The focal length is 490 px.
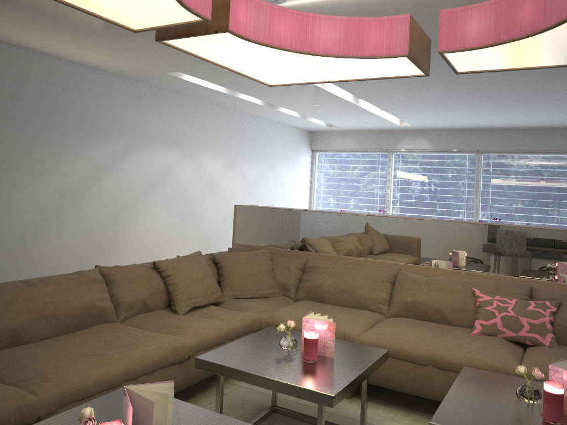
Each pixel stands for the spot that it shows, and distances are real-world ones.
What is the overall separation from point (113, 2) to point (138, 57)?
3.38m

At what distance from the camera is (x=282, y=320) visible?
9.94ft

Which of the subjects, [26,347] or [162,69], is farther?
[162,69]

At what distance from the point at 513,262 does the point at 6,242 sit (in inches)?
187

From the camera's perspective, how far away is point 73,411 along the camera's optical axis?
1635mm

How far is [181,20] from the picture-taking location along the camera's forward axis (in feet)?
7.15

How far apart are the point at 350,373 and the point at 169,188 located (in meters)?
5.51

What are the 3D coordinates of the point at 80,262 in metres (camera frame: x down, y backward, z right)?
(0.59, -5.95, -2.42)

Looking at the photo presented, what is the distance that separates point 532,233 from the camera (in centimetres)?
309

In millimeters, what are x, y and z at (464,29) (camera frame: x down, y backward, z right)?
(-908, -2376, 896)

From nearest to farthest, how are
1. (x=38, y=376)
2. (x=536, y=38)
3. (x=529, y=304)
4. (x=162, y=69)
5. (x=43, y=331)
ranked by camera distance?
(x=38, y=376), (x=536, y=38), (x=43, y=331), (x=529, y=304), (x=162, y=69)

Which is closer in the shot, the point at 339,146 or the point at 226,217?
the point at 226,217

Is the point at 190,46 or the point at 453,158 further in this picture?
the point at 453,158

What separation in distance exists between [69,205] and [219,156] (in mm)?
2901

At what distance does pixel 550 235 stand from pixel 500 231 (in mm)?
280

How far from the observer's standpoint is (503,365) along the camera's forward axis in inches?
95.4

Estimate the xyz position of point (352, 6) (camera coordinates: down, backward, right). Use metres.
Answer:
(-1.48, -3.43, 0.50)

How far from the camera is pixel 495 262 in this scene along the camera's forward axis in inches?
126

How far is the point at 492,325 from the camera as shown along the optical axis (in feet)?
9.17

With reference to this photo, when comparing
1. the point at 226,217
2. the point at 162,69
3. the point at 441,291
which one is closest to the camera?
the point at 441,291

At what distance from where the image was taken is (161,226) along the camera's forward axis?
709cm

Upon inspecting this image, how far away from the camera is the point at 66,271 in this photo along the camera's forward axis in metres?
5.78

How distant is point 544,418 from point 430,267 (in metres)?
1.69
